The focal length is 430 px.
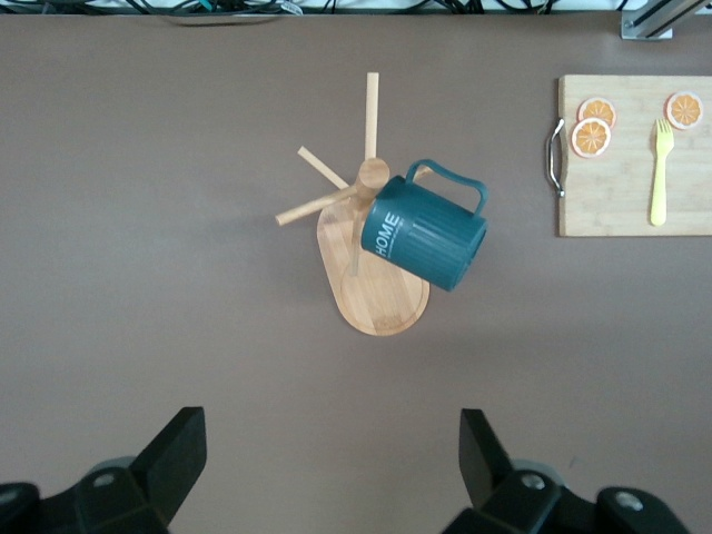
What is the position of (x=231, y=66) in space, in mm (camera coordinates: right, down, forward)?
(-182, -293, 612)

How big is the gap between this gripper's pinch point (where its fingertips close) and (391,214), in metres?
0.253

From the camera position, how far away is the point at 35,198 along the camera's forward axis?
596mm

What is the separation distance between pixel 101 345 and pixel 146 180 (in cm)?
24.3

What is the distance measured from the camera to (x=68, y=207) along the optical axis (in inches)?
23.62

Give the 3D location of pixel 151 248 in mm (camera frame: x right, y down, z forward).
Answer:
(-295, -33, 610)

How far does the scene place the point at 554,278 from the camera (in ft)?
2.147

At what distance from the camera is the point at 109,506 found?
9.5 cm

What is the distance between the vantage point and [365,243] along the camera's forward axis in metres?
0.413

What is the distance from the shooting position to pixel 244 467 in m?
0.629

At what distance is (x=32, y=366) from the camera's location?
603mm

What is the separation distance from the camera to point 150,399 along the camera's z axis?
0.616m

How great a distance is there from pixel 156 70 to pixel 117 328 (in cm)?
37.0

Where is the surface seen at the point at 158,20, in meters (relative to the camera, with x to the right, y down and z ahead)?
(-0.283, -0.354, 0.602)

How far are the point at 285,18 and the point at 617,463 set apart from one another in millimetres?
841

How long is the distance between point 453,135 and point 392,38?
16.7 cm

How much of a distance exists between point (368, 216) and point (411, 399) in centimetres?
35.3

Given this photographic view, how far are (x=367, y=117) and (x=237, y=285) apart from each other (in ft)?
1.142

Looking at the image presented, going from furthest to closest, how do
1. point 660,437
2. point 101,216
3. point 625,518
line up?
point 660,437 → point 101,216 → point 625,518

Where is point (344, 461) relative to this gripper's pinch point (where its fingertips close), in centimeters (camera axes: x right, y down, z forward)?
(-1.2, 21.9, 47.5)

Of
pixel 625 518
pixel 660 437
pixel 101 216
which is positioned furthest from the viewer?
pixel 660 437

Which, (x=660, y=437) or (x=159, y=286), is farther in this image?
(x=660, y=437)

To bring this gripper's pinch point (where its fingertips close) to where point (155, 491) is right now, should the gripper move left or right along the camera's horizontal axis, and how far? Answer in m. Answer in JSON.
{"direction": "left", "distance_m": 0.045}

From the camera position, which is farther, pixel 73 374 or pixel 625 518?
pixel 73 374

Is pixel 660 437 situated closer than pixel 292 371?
No

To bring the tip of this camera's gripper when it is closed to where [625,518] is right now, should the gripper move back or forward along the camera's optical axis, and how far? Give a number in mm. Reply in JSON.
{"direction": "back", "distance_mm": 74}

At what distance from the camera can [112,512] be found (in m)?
0.091
